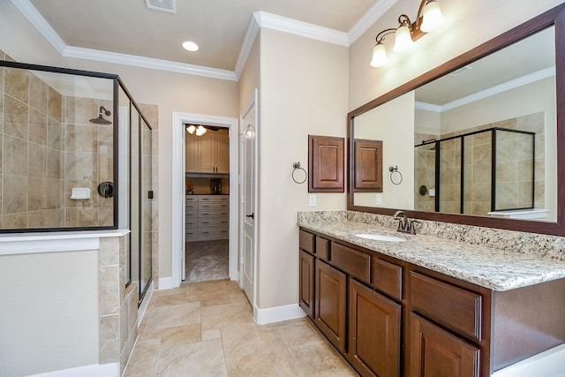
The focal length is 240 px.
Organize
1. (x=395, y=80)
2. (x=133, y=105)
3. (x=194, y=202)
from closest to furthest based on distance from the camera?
(x=395, y=80) → (x=133, y=105) → (x=194, y=202)

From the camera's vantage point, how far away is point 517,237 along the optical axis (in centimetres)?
119

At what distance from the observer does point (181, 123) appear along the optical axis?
3.12 metres

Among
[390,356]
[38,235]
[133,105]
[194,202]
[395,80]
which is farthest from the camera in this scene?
[194,202]

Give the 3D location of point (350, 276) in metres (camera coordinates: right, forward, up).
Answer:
(0.45, 1.60, -0.58)

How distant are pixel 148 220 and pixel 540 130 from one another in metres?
3.39

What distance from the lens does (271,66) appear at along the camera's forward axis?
7.35ft

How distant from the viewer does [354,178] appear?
2436 mm

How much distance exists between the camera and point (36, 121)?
223cm

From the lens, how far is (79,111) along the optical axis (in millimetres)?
2516

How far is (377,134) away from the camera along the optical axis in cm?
221

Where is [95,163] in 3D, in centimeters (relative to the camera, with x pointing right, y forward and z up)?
(-185, 239, 24)

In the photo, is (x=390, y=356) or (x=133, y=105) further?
(x=133, y=105)

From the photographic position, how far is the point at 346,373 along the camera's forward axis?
1.64 m

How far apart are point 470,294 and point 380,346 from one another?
660 millimetres

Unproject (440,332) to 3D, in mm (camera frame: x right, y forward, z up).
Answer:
(656, 1001, -595)

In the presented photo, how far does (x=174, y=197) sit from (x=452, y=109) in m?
2.96

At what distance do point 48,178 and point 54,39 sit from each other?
1.48 m

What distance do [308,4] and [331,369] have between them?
284cm

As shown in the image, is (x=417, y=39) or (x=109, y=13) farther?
(x=109, y=13)

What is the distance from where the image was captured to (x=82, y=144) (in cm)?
249

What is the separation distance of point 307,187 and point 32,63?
9.22ft

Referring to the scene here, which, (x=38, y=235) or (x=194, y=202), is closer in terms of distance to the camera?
(x=38, y=235)
